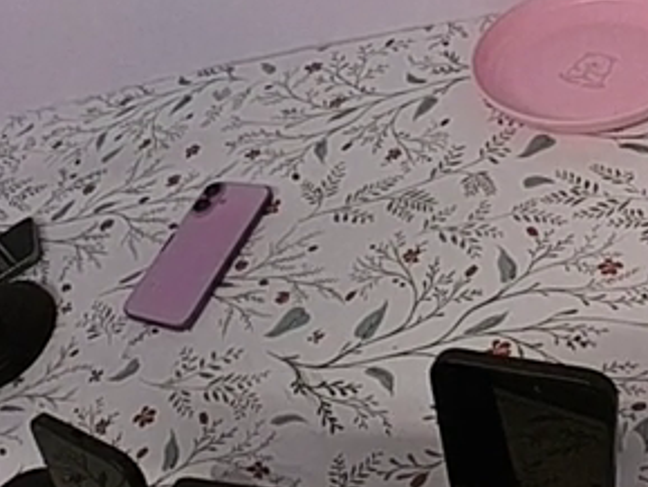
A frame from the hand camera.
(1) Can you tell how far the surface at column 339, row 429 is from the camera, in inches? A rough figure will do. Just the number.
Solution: 18
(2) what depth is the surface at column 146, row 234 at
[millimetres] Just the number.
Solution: 654
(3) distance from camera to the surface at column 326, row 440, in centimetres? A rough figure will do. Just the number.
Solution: 45
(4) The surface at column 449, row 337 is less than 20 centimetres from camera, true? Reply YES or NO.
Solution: NO
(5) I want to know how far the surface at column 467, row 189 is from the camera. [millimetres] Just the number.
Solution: 553
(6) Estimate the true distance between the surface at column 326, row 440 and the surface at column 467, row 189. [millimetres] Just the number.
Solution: 215
